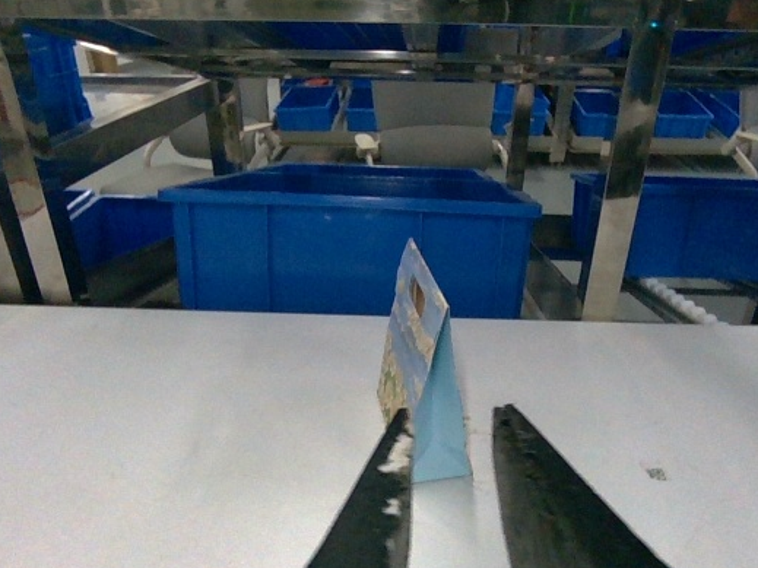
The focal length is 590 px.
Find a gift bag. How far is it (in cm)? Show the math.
Location: (416, 374)
Edge pixels: (401, 262), (431, 479)
Size in pixels = √((431 − 401)² + (479 − 262)²) = 219 px
Real size ≈ 17.4 cm
Distance = focal length × real size ÷ size in pixels = 590 × 17.4 ÷ 219 = 46.9 cm
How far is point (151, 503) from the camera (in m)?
0.43
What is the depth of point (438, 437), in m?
0.44
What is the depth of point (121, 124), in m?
0.89
